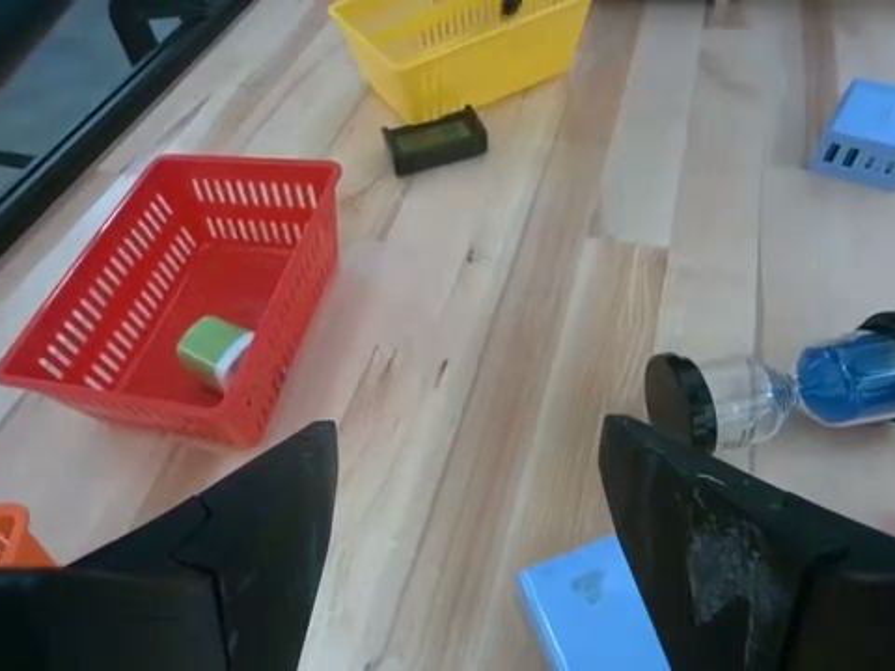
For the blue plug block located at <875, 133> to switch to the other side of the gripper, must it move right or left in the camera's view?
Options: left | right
left
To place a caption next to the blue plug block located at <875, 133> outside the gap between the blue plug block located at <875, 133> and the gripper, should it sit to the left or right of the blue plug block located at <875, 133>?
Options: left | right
right
